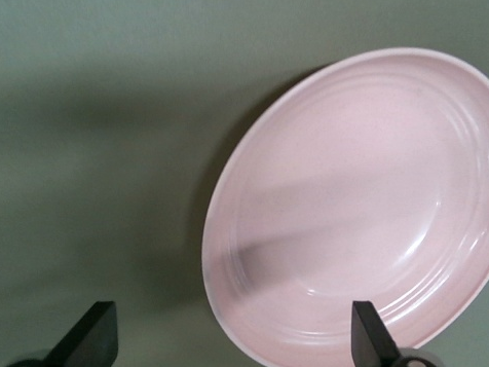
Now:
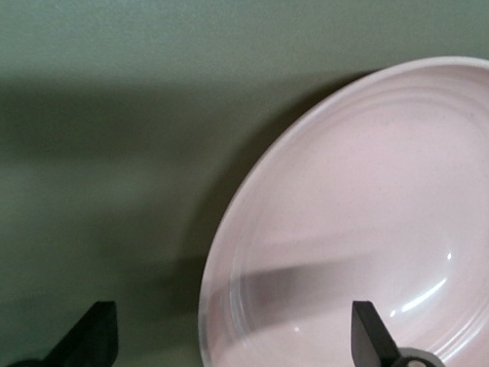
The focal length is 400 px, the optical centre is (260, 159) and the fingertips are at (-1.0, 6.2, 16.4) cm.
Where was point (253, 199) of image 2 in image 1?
[236, 181]
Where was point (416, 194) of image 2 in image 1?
[381, 163]
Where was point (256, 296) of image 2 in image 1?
[253, 260]
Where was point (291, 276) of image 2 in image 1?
[282, 242]
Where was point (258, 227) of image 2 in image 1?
[246, 201]
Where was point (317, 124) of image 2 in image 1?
[281, 115]
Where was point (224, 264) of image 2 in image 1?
[221, 236]
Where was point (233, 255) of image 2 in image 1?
[228, 227]
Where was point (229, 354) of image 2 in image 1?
[236, 305]
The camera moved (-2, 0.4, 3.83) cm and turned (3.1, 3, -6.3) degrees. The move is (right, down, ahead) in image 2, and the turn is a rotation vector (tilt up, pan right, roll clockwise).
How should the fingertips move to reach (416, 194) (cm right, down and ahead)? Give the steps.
Same point in image 1: (381, 163)
Lens distortion: small
With the camera's turn undone = (381, 163) rotated by (-3.1, -3, 6.3) degrees = (356, 196)
Disparity in x = 356 - 416 = -60 px
Pixels from centre = 356 - 260 = 96 px
Depth = (focal length · move right - pixels from centre · move ahead) / disparity = (400 · (-2) - 96 · 3.83) / (-60) = (-800 - 367.68) / (-60) = -1167.68 / (-60) = 19.5 cm
Right of the camera = (x - centre x) · depth / focal length = (416 - 260) · 19.5 / 400 = 7.6 cm
Down from the camera = (y - centre y) · depth / focal length = (194 - 159) · 19.5 / 400 = 1.7 cm
From the fingertips = (right, down, depth) - fingertips = (7.6, 1.7, 19.5) - (-1.0, 6.2, 16.4) = (8.6, -4.5, 3.1) cm
Between the fingers? no
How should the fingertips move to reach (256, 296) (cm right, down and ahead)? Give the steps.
Same point in image 1: (253, 260)
Lens distortion: small
With the camera's turn undone = (253, 260) rotated by (-3.1, -3, 6.3) degrees = (219, 281)
Disparity in x = 219 - 256 = -37 px
Pixels from centre = 219 - 260 = -41 px
Depth = (focal length · move right - pixels from centre · move ahead) / disparity = (400 · (-2) - (-41) · 3.83) / (-37) = (-800 - (-157.03)) / (-37) = -642.97 / (-37) = 17.4 cm
Right of the camera = (x - centre x) · depth / focal length = (256 - 260) · 17.4 / 400 = -0.2 cm
Down from the camera = (y - centre y) · depth / focal length = (296 - 159) · 17.4 / 400 = 6.0 cm
From the fingertips = (right, down, depth) - fingertips = (-0.2, 6.0, 17.4) - (-1.0, 6.2, 16.4) = (0.8, -0.2, 1.0) cm
Between the fingers? maybe
